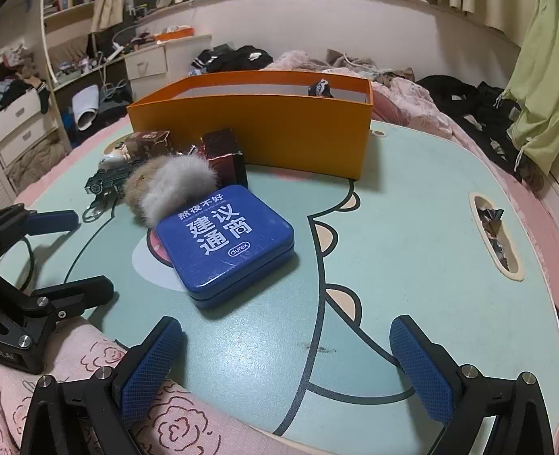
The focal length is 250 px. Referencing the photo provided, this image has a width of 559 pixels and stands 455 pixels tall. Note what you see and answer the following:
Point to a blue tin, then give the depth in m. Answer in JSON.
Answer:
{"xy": [225, 239], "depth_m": 0.123}

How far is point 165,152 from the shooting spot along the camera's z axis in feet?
0.64

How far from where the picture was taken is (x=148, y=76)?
3.722 feet

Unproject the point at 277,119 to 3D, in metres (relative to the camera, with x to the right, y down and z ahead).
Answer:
(-0.002, -0.081, 0.174)

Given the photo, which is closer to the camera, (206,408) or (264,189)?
(206,408)

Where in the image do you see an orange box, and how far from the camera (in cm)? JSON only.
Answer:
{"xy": [253, 128], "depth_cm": 18.7}

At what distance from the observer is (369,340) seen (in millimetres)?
105

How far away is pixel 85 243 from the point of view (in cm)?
15.9

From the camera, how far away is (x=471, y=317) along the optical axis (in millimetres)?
106

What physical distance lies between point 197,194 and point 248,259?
0.06 metres

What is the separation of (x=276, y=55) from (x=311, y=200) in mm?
1412

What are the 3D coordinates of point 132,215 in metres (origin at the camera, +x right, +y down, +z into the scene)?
(-0.122, -0.012, 0.180)

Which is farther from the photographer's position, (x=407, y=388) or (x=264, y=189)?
(x=264, y=189)

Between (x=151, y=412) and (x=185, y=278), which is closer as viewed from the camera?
(x=151, y=412)

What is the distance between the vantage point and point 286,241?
0.12 meters

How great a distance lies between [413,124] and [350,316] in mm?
587

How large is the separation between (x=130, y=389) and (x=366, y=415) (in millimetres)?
94

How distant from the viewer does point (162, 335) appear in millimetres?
86

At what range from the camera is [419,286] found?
0.411 feet
